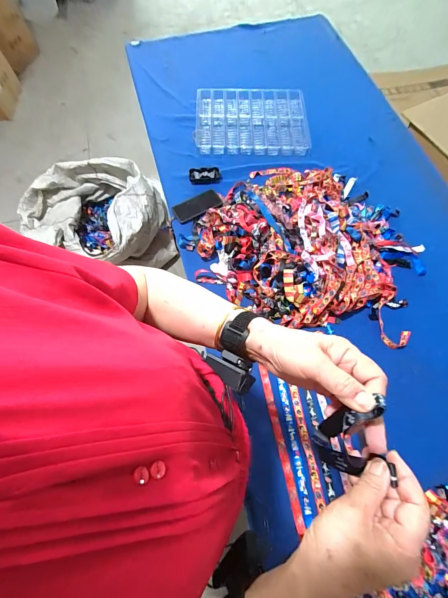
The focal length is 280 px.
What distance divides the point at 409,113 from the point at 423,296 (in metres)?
1.39

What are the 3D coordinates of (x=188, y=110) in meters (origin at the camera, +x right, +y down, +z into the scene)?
(-0.144, -0.762, 1.228)

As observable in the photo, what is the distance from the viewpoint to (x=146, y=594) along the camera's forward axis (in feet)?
0.50

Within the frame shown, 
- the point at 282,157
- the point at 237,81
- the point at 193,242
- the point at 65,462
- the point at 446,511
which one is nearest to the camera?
the point at 65,462

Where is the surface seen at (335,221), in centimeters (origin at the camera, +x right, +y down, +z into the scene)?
(34.4, -23.0, 87.6)

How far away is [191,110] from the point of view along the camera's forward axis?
1.24m

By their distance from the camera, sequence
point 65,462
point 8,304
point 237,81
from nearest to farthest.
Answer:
point 65,462, point 8,304, point 237,81

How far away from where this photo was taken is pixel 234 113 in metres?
1.16

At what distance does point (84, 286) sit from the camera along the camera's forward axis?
0.810 feet

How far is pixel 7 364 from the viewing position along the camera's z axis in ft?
0.54

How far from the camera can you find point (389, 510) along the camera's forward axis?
239 mm

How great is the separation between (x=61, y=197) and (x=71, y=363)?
173.5cm

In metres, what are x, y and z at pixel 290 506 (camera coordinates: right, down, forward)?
(0.153, 0.480, 0.586)

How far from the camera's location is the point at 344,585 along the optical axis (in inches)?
7.79

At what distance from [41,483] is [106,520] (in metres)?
0.05

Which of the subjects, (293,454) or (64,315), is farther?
(293,454)

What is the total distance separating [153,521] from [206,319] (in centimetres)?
22.7

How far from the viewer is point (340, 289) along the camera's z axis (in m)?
0.78

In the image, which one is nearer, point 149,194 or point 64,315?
point 64,315

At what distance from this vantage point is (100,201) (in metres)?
1.67

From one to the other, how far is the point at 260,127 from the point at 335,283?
763 mm

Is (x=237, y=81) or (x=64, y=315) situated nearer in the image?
(x=64, y=315)

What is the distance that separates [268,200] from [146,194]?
75.4 centimetres
